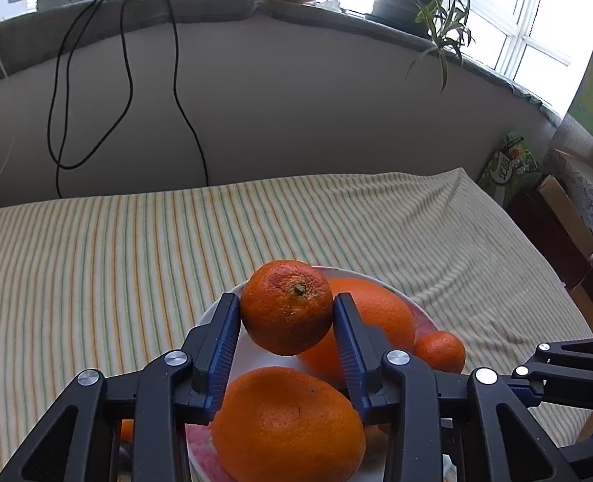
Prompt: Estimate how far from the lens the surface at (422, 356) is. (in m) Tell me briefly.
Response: From where the picture was taken, the surface at (422, 356) is about 0.156 metres away.

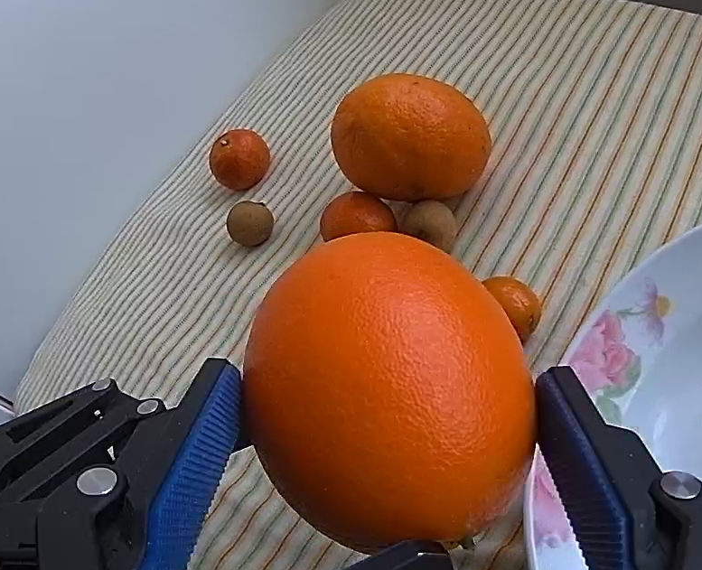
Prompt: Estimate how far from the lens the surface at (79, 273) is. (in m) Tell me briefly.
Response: From where the picture was taken, the surface at (79, 273) is about 0.397 metres away.

